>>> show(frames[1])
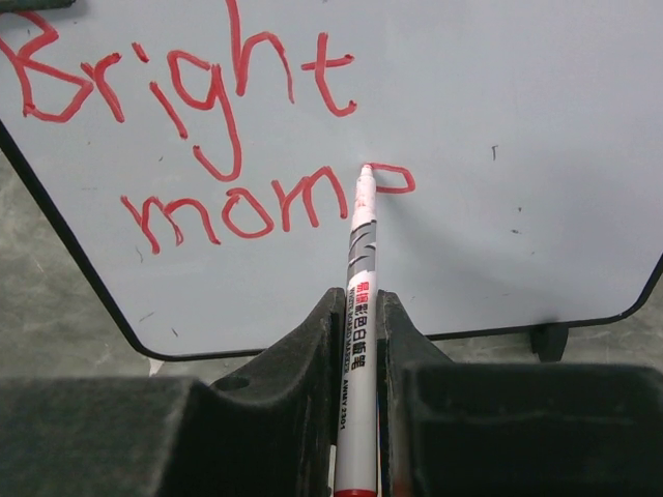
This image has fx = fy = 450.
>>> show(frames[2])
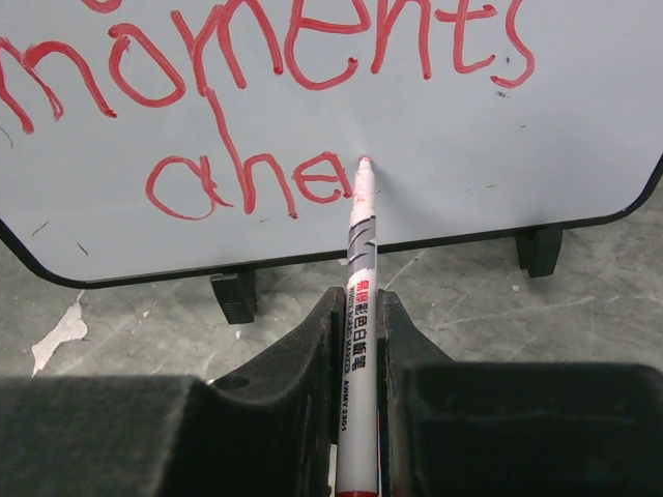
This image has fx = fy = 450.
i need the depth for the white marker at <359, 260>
About 149 millimetres.
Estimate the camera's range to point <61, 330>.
About 248 millimetres.
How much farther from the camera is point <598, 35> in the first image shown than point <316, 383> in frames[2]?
59 millimetres.
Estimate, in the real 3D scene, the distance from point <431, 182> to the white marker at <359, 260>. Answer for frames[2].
About 61 millimetres.
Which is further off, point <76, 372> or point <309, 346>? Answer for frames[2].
Point <76, 372>.
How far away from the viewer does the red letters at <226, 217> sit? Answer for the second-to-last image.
About 209 millimetres.
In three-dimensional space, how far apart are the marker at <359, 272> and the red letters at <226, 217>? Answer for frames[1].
About 87 millimetres.
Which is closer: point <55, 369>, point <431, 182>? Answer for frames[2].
Point <431, 182>.
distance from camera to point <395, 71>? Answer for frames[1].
About 161 millimetres.
